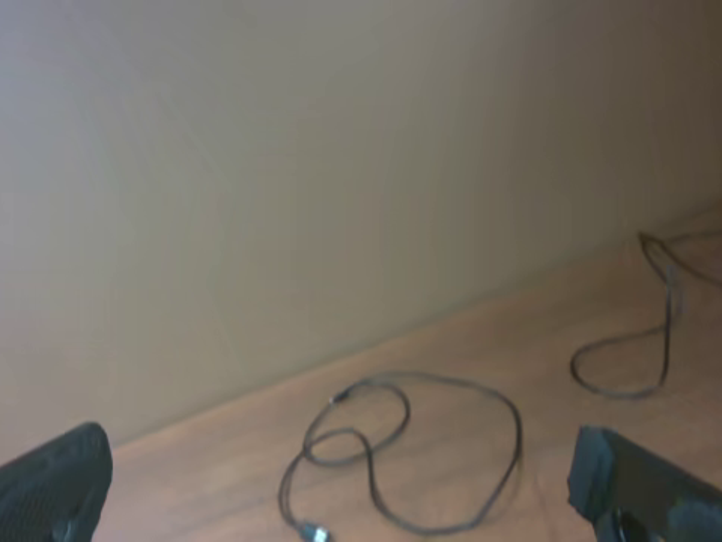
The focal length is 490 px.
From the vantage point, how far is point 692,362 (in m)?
0.445

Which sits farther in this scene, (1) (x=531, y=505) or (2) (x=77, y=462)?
(1) (x=531, y=505)

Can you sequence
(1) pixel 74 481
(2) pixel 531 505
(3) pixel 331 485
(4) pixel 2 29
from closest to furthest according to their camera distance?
(1) pixel 74 481 → (2) pixel 531 505 → (3) pixel 331 485 → (4) pixel 2 29

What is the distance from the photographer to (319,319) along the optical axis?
694 mm

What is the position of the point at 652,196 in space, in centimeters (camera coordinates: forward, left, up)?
(65.1, -38.5, 9.9)

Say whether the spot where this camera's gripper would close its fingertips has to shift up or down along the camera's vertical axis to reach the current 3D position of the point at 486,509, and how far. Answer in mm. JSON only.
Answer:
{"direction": "down", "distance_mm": 158}

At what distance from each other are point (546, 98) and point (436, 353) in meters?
0.343

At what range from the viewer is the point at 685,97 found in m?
0.609

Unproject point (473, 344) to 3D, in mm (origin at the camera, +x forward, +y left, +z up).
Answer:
(608, -138, -90)

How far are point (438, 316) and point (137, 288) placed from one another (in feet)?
1.386

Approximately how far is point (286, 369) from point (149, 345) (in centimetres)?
20.1

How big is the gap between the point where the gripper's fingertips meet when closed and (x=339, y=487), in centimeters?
43.1

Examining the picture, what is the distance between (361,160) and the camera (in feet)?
2.032

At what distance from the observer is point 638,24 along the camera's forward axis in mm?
578

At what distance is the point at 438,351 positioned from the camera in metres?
0.625

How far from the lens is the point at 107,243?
2.107 feet

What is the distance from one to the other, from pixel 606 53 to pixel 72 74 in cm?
64.1

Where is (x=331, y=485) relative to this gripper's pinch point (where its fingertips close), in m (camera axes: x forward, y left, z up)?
(0.394, 0.027, -0.181)

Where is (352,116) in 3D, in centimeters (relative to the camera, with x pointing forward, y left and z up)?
(60.1, 1.0, 19.0)

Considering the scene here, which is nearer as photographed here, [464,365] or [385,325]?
[464,365]

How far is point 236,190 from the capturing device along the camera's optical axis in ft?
2.052

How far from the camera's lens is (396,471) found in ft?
1.546

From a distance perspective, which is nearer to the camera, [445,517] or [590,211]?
[445,517]

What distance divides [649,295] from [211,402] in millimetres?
605

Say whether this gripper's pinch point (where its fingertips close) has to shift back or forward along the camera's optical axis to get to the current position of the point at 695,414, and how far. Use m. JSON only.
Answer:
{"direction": "forward", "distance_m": 0.301}

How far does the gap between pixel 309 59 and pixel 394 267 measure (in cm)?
28.5

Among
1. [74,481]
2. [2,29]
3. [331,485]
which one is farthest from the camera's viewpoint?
[2,29]
